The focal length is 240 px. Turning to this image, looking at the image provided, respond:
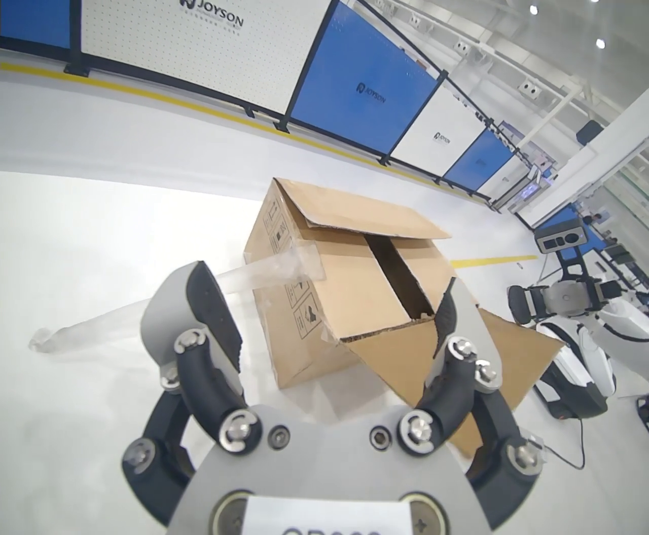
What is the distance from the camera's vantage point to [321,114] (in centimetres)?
231.3

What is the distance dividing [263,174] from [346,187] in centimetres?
81.9

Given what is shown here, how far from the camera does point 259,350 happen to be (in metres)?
0.34

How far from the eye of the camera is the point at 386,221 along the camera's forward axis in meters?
0.38

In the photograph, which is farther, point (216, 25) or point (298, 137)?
point (298, 137)

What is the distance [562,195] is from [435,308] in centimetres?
698.8

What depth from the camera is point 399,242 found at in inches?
15.88

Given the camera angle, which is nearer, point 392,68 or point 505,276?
point 392,68

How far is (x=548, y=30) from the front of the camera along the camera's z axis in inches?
161.83

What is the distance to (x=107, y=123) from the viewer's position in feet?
4.16

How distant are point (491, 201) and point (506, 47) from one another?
131.53 inches

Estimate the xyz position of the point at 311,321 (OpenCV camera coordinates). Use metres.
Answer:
(-0.020, 0.056, 0.249)

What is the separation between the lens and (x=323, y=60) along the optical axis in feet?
6.33

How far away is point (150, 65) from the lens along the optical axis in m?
1.56

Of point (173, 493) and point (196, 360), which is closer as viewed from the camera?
point (173, 493)

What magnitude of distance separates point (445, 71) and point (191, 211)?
315.0cm

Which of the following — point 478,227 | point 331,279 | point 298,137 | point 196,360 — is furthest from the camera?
point 478,227

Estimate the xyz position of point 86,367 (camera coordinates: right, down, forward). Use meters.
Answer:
(-0.257, 0.105, 0.237)

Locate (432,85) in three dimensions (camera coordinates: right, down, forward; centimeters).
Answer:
(106.6, -194.0, 248.9)

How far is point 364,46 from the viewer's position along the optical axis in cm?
195.4

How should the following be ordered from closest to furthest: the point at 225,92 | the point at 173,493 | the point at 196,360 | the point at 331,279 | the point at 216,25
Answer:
the point at 173,493, the point at 196,360, the point at 331,279, the point at 216,25, the point at 225,92

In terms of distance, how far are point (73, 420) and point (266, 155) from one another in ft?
6.55

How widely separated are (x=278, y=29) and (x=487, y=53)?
5.61m
